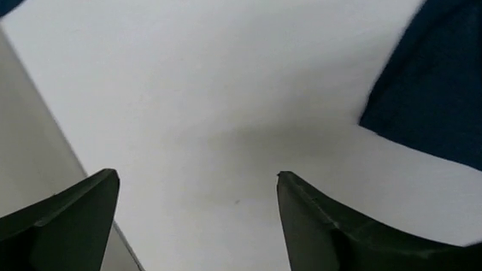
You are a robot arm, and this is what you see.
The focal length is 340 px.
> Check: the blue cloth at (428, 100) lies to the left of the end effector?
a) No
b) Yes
a
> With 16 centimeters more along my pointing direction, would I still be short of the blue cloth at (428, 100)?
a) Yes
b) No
b
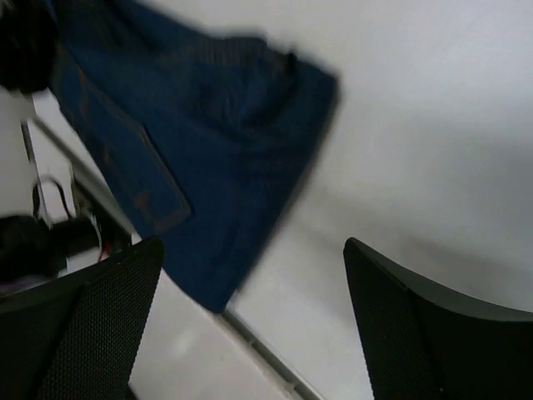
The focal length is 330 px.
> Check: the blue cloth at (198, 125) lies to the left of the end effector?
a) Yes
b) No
a
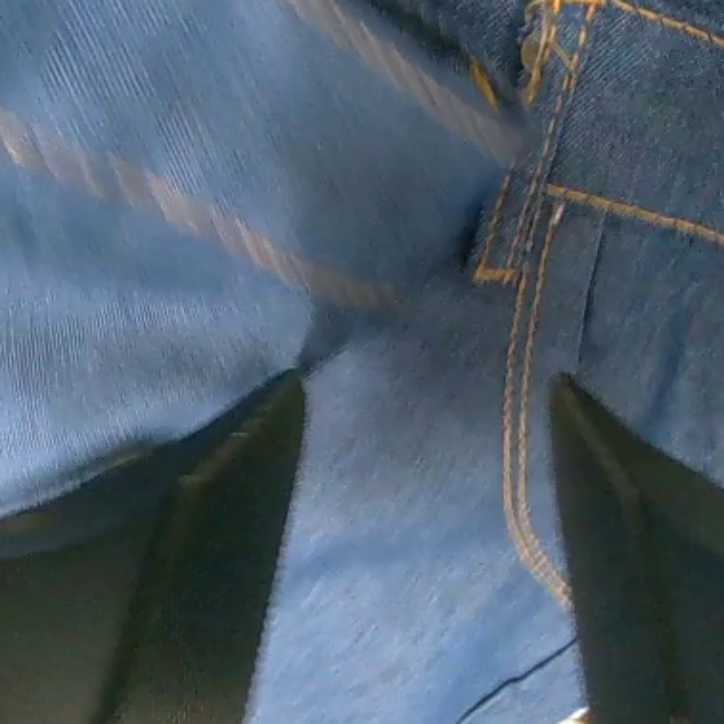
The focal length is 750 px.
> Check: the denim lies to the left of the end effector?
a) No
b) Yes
b
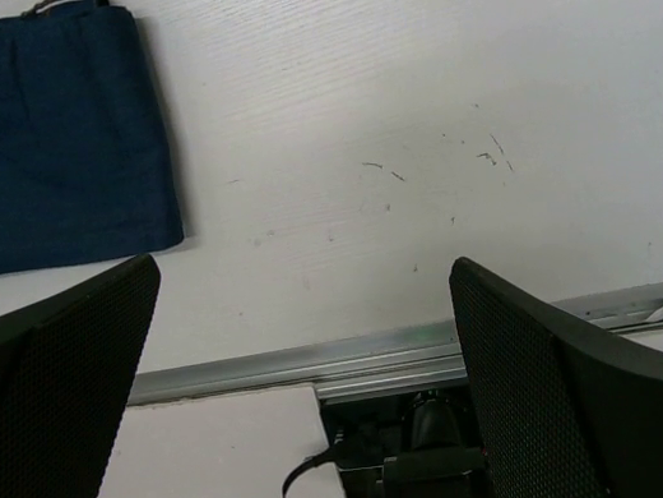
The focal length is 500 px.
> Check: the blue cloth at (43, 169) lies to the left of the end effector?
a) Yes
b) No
a
